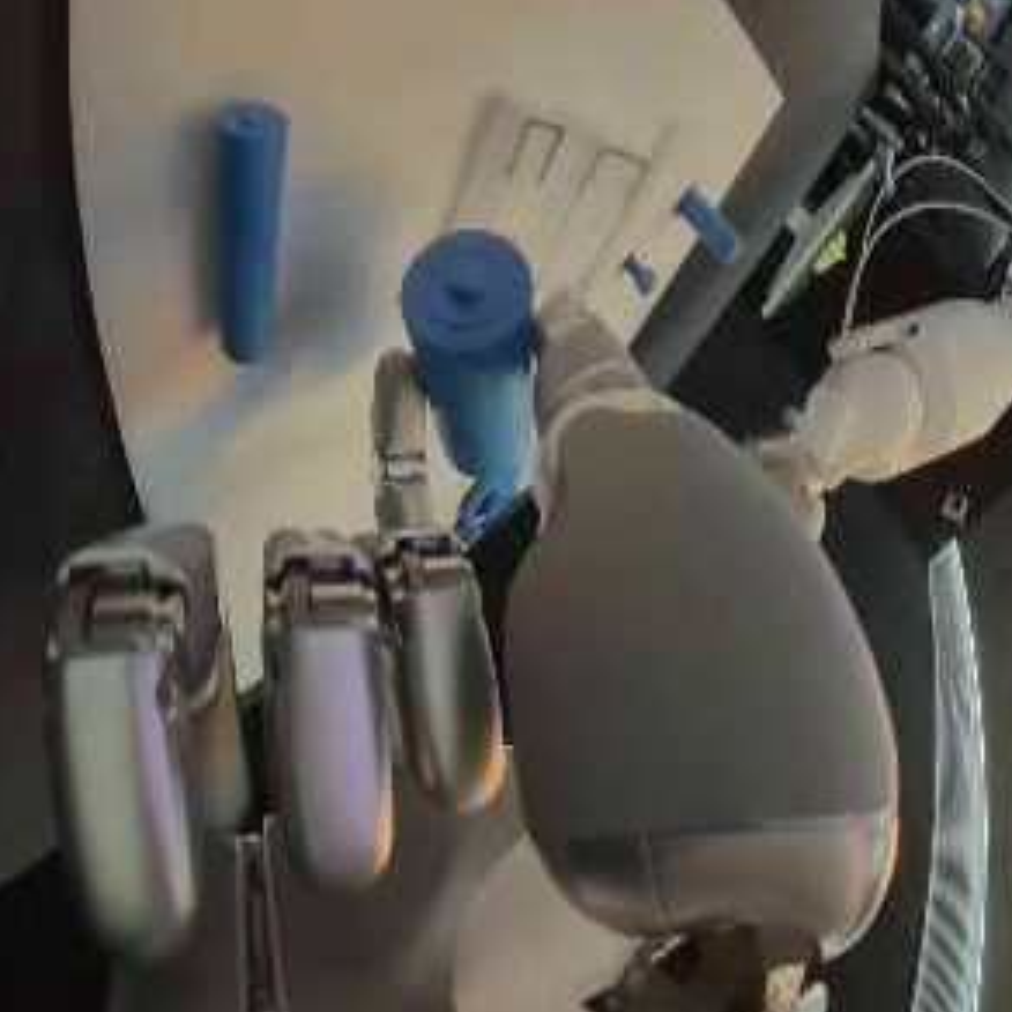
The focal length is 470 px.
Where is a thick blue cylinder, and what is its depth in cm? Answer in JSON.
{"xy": [251, 136], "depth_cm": 7.1}
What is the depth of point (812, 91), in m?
0.300
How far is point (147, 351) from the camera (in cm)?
9.7
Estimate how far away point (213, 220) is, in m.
0.090
